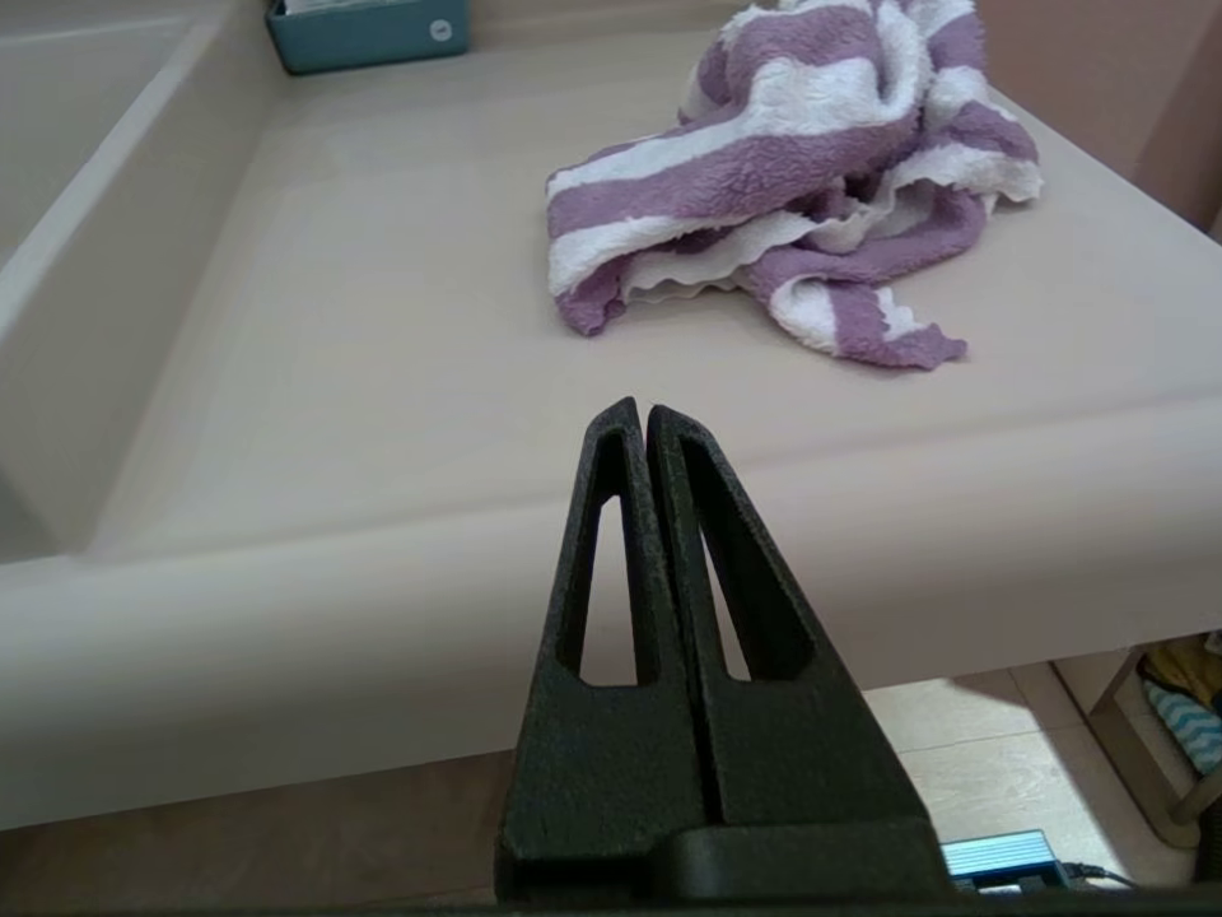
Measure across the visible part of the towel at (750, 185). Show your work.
Real size: about 18.4 cm
Edge pixels: (546, 185), (1041, 185)
Size in the image = 1041 - 546 = 495 px
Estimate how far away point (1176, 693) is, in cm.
97.0
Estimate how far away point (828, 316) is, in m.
0.26
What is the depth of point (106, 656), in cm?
20.7
